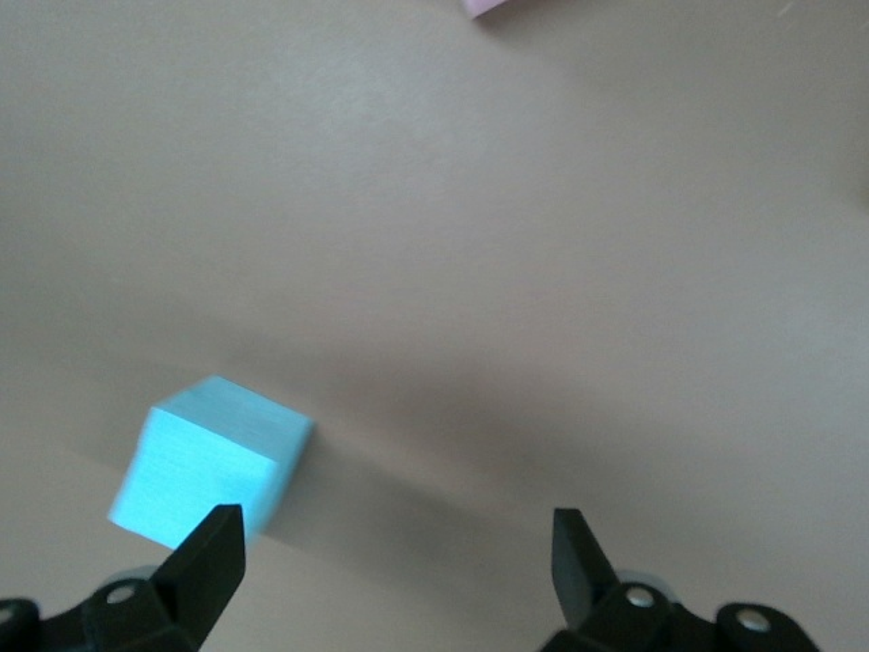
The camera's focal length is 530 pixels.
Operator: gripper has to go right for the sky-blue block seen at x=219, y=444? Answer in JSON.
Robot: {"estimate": false}
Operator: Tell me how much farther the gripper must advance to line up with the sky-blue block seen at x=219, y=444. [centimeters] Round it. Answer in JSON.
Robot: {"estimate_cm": 7}
